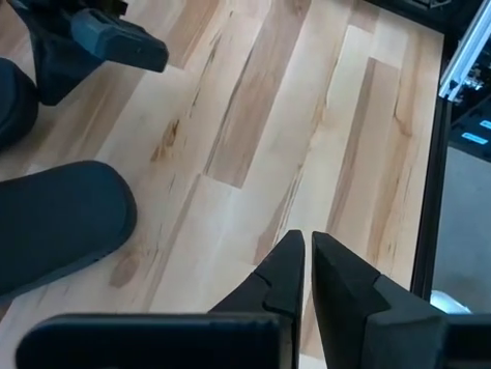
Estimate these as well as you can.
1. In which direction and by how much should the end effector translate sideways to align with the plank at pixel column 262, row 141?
left 31 millimeters
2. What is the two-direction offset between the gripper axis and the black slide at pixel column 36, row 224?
left 197 millimeters and down 56 millimeters
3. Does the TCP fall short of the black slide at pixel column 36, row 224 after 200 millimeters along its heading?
no
